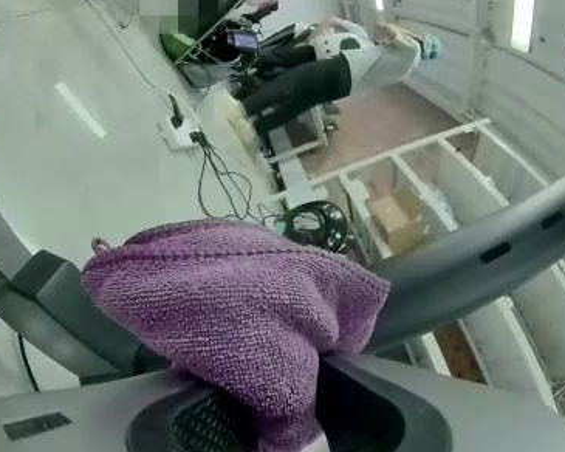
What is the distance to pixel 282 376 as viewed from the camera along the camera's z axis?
2.70 inches

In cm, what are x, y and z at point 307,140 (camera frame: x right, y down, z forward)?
(33.0, -118.0, 310.9)

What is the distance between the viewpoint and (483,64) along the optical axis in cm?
195.4

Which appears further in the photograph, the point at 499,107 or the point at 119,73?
the point at 499,107

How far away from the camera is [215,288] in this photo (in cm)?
7.4

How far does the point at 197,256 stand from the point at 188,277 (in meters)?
0.011

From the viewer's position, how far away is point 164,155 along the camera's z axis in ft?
1.811

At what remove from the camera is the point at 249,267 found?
0.085 m

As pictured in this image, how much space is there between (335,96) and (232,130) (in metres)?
0.744

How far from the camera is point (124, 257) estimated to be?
0.077m

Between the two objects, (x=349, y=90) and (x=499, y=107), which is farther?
(x=499, y=107)

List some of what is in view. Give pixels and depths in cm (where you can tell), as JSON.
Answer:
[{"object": "cloth", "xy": [239, 301], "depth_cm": 7.5}, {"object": "stand bar", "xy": [534, 232]}]

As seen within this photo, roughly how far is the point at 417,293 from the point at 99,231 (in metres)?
0.382

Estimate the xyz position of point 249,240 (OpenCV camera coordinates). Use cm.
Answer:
(-1.3, 0.6, 9.4)

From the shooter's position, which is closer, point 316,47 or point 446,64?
point 316,47

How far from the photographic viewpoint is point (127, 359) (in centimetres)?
13.0

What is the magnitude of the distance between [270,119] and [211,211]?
118.6 cm

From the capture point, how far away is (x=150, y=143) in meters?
0.507
